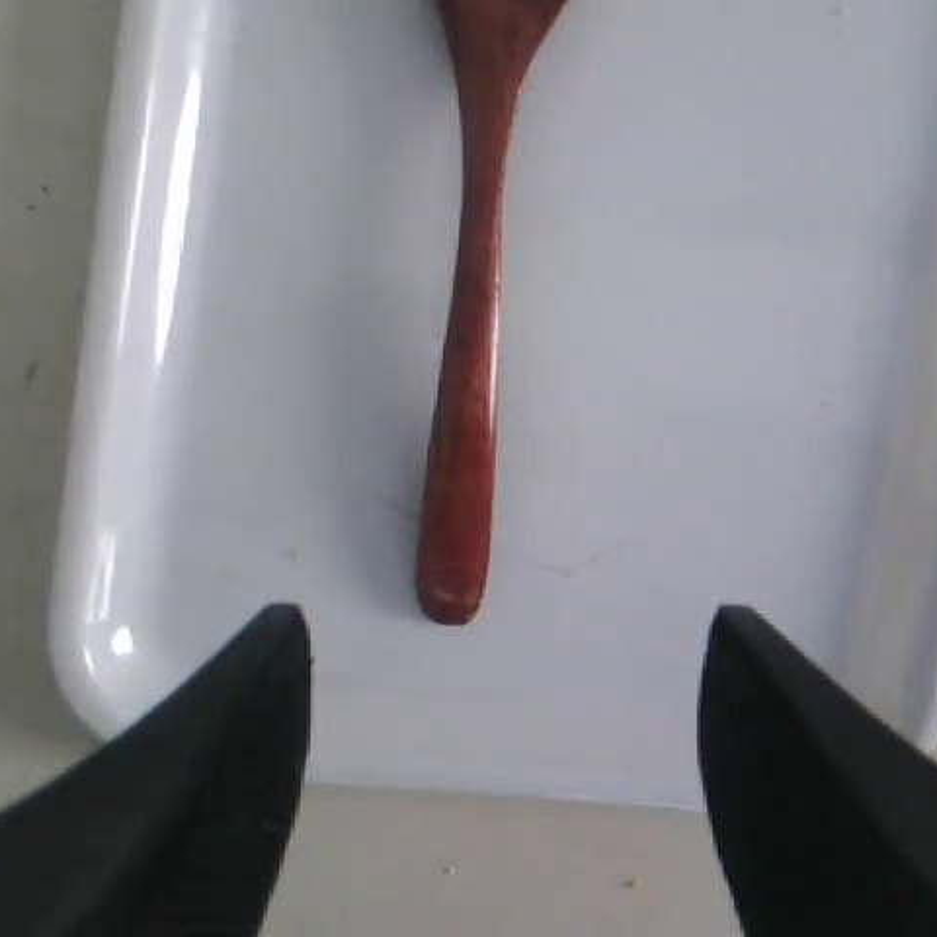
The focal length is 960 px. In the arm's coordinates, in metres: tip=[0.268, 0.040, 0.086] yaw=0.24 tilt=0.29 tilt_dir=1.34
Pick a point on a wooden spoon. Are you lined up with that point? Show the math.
Wooden spoon: pixel (494, 38)
Spot straight below the gripper: (453, 530)
Gap right in the image ≈ 0.007 m
Gap up in the image ≈ 0.104 m
Image right, in the arm's axes = (cos(yaw), sin(yaw)) = (cos(0.24), sin(0.24)) = (0.971, 0.238)
Image up, in the arm's axes = (-sin(yaw), cos(yaw)) = (-0.238, 0.971)
Move = gap right * image right + gap up * image up = 0.007 * (0.971, 0.238) + 0.104 * (-0.238, 0.971) = (-0.018, 0.103) m
New position = tip + move = (0.268, 0.040) + (-0.018, 0.103) = (0.250, 0.143) m
Length of the move = sqrt((-0.018)^2 + 0.103^2) = 0.105 m
Lined up (within 0.02 m)? 0.105 >= 0.02, so no
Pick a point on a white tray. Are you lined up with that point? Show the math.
White tray: pixel (777, 203)
Spot straight below the gripper: (453, 530)
Gap right in the image ≈ 0.073 m
Gap up in the image ≈ 0.073 m
Image right, in the arm's axes = (cos(yaw), sin(yaw)) = (cos(0.24), sin(0.24)) = (0.971, 0.238)
Image up, in the arm's axes = (-sin(yaw), cos(yaw)) = (-0.238, 0.971)
Move = gap right * image right + gap up * image up = 0.073 * (0.971, 0.238) + 0.073 * (-0.238, 0.971) = (0.054, 0.088) m
New position = tip + move = (0.268, 0.040) + (0.054, 0.088) = (0.322, 0.128) m
Length of the move = sqrt(0.054^2 + 0.088^2) = 0.103 m
Lined up (within 0.02 m)? 0.103 >= 0.02, so no
